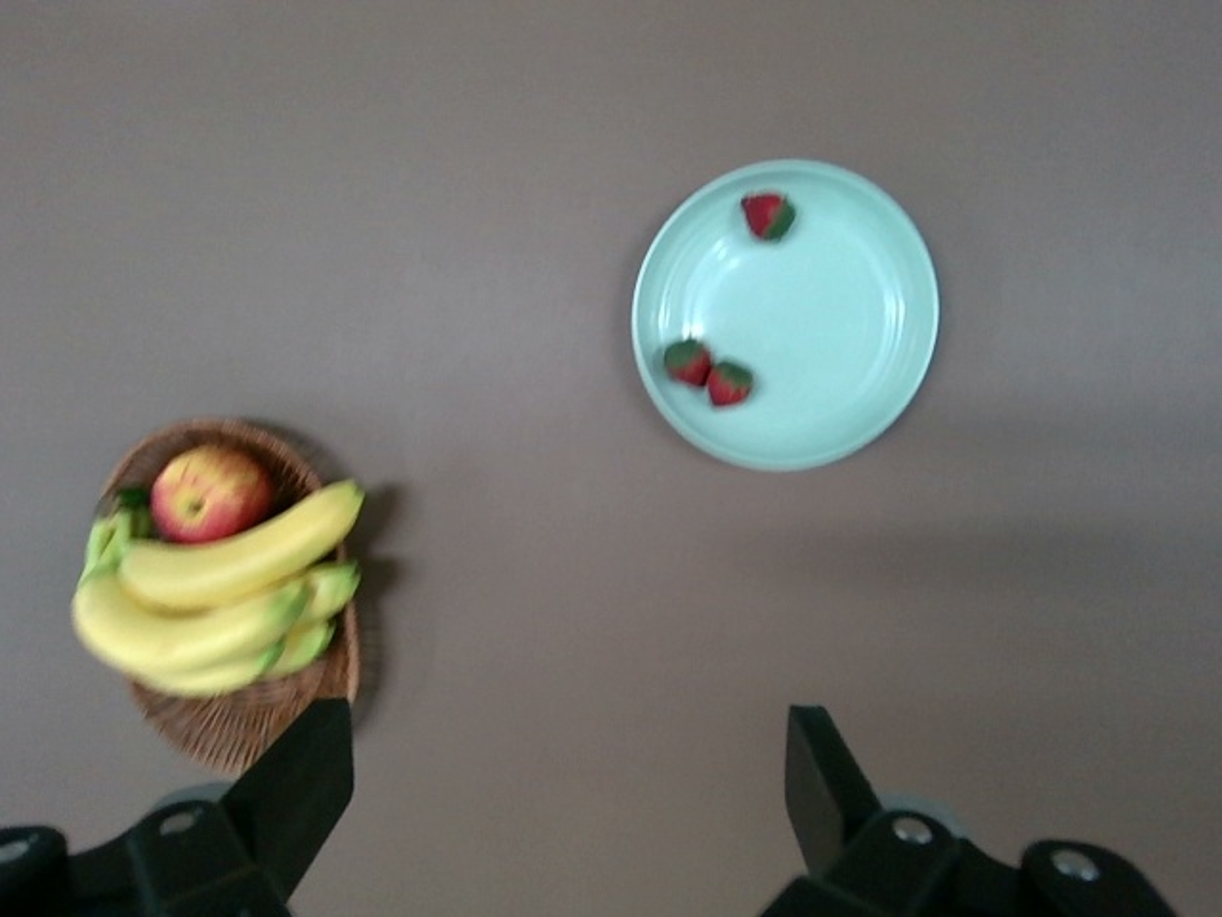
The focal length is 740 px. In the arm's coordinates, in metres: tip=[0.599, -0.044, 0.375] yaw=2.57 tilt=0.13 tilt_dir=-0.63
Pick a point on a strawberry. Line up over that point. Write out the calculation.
Strawberry: pixel (770, 214)
Where the gripper would land: (672, 509)
Error right in the picture ≈ 0.069 m
Error up in the picture ≈ 0.196 m
Picture right, in the arm's axes = (cos(yaw), sin(yaw)) = (cos(2.57), sin(2.57)) = (-0.841, 0.541)
Picture up, in the arm's axes = (-sin(yaw), cos(yaw)) = (-0.541, -0.841)
Move = error right * picture right + error up * picture up = 0.069 * (-0.841, 0.541) + 0.196 * (-0.541, -0.841) = (-0.164, -0.128) m
Goal = tip + move = (0.599, -0.044) + (-0.164, -0.128) = (0.435, -0.172) m
Distance to move = sqrt((-0.164)^2 + (-0.128)^2) = 0.208 m
Lined up already (within 0.02 m)? 0.208 >= 0.02, so no
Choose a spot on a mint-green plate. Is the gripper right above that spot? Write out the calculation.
Mint-green plate: pixel (825, 310)
Where the gripper would land: (672, 509)
Error right in the picture ≈ 0.107 m
Error up in the picture ≈ 0.137 m
Picture right, in the arm's axes = (cos(yaw), sin(yaw)) = (cos(2.57), sin(2.57)) = (-0.841, 0.541)
Picture up, in the arm's axes = (-sin(yaw), cos(yaw)) = (-0.541, -0.841)
Move = error right * picture right + error up * picture up = 0.107 * (-0.841, 0.541) + 0.137 * (-0.541, -0.841) = (-0.164, -0.057) m
Goal = tip + move = (0.599, -0.044) + (-0.164, -0.057) = (0.435, -0.101) m
Distance to move = sqrt((-0.164)^2 + (-0.057)^2) = 0.174 m
Lined up (within 0.02 m)? 0.174 >= 0.02, so no
